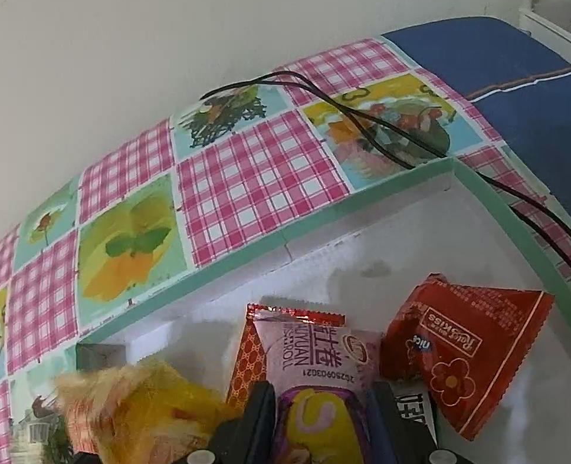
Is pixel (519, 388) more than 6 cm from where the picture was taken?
yes
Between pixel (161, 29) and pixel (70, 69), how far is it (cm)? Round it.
11 cm
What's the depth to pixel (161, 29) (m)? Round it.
0.33 m
